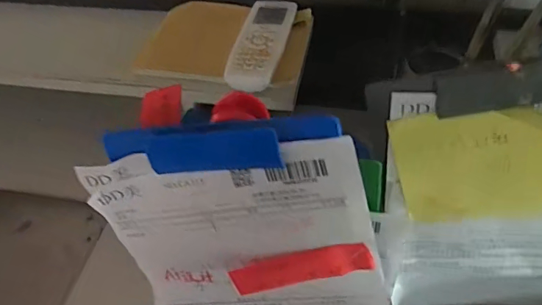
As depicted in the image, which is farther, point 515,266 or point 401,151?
point 515,266

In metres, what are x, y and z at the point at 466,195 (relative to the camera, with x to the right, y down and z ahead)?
(0.113, 0.025, 0.269)

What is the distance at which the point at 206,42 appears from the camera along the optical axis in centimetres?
49.4

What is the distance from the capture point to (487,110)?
233 mm

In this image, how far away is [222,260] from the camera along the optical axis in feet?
0.896

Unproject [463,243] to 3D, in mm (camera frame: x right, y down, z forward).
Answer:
(120, 57, 290)

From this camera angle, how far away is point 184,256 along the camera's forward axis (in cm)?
27.9

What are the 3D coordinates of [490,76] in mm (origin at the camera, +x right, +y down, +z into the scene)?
(104, -36, 221)

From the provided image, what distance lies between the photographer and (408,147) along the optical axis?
0.835 feet

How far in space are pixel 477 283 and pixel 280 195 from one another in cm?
17.5

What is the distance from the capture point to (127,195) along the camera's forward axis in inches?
9.92

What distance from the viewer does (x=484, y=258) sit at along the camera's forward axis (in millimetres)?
296

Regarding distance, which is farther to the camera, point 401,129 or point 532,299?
point 532,299

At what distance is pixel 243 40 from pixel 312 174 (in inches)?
11.23

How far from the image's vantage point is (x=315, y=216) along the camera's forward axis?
0.240m

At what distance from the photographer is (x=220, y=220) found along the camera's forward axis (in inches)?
9.95

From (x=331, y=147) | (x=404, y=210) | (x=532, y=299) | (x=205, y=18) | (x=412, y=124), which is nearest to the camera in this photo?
(x=331, y=147)

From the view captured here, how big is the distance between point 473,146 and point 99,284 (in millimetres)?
397

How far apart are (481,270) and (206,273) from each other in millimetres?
181

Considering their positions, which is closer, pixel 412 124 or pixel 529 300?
pixel 412 124

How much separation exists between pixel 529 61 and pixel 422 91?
1.88 inches

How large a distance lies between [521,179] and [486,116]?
0.160 feet

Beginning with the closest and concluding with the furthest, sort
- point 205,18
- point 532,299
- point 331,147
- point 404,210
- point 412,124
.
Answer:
point 331,147
point 412,124
point 404,210
point 532,299
point 205,18
